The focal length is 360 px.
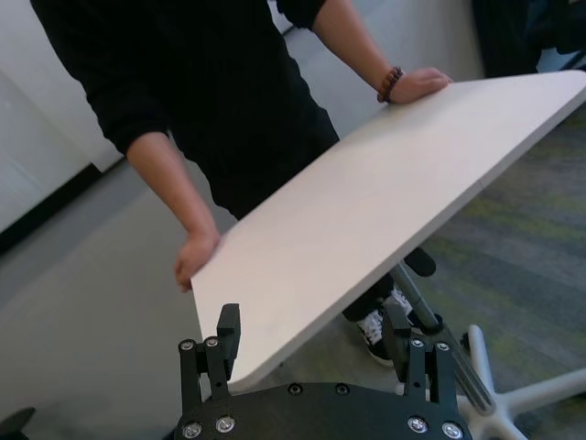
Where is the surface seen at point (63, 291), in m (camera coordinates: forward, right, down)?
(1.323, -0.842, 0.267)

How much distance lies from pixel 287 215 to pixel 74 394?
136.1cm

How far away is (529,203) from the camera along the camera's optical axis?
4.801 ft

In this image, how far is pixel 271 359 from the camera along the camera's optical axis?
1.277 feet

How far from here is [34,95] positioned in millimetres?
1135

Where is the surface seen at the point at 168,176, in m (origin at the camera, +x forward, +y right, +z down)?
(0.647, -0.218, -0.077)

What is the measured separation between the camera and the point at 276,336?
408 mm

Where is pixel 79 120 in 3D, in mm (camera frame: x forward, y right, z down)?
(1202, -712, -333)

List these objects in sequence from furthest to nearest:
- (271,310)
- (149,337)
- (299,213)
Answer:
1. (149,337)
2. (299,213)
3. (271,310)

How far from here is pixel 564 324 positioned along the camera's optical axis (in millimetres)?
1027

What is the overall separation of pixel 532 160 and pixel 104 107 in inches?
70.02

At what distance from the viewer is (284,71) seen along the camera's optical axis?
2.663 ft

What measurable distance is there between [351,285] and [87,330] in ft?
4.45

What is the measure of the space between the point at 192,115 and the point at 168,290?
911 millimetres

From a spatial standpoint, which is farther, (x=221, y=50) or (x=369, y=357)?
(x=369, y=357)

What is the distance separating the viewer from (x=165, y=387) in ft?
5.18

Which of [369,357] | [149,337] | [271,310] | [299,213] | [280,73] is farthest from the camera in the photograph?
[149,337]

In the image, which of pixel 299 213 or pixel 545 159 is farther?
pixel 545 159

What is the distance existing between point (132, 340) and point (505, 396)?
132.9 centimetres

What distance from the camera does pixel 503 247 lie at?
1.38 m

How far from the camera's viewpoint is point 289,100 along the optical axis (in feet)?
2.73

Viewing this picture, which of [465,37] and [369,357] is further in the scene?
[465,37]

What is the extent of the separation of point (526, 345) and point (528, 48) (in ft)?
4.06
